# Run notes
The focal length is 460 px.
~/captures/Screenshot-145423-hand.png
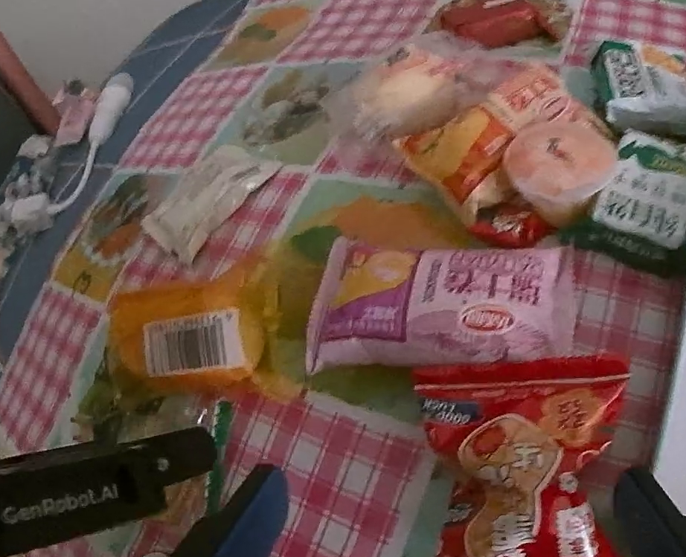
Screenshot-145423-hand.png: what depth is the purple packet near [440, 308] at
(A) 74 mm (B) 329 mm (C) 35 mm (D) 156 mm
D
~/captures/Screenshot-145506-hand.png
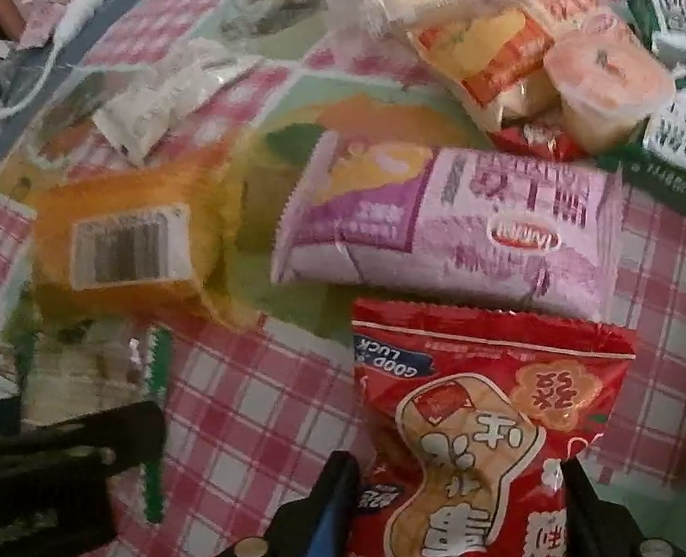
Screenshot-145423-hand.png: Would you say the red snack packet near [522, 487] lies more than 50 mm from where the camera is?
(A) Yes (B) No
A
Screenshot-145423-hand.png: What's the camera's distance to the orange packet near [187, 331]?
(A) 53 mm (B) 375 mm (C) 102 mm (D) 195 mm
D
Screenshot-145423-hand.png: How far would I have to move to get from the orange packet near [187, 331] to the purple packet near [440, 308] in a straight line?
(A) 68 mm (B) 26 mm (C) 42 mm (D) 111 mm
D
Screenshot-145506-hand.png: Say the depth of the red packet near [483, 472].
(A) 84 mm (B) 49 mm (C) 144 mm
A
